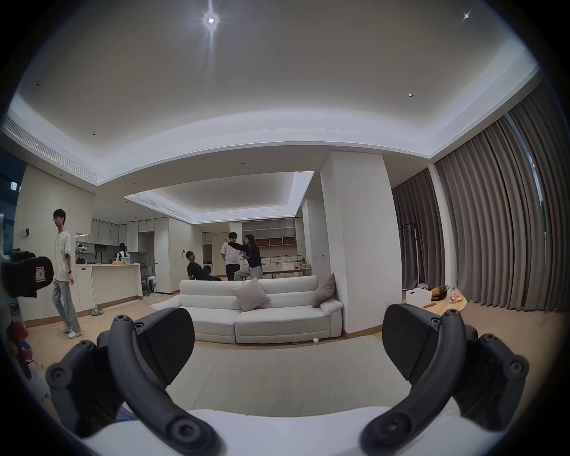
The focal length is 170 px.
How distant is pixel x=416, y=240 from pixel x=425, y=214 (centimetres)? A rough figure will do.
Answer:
approx. 57cm
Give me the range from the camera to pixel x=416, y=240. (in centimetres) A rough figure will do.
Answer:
approx. 277cm
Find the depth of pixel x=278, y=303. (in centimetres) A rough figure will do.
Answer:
approx. 229cm
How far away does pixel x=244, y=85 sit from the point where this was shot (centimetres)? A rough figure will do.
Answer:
approx. 129cm
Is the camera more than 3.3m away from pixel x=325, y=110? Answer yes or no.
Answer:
no
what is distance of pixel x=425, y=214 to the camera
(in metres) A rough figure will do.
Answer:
approx. 2.51m
